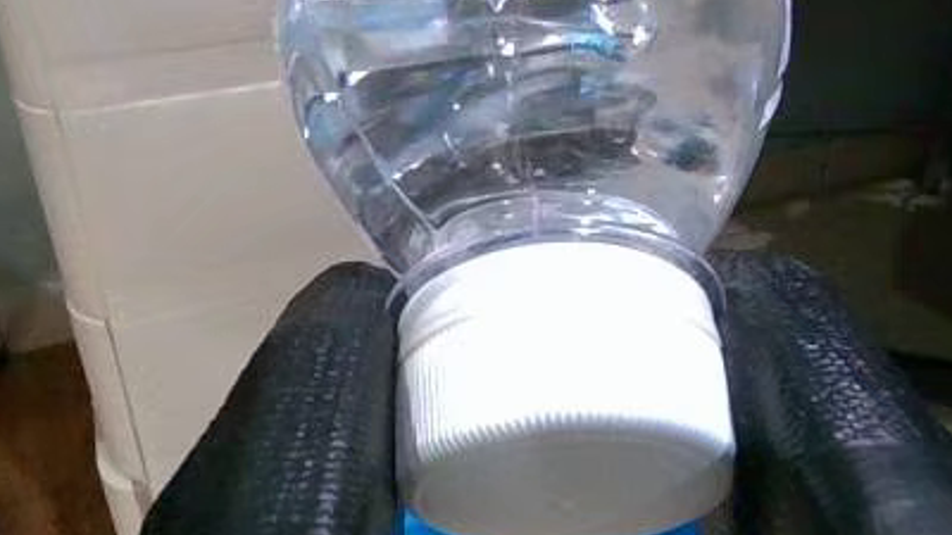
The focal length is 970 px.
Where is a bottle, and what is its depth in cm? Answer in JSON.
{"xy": [531, 29], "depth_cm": 9.4}
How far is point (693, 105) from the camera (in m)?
0.093
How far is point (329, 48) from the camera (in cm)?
10.5
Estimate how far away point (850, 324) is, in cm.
8.2
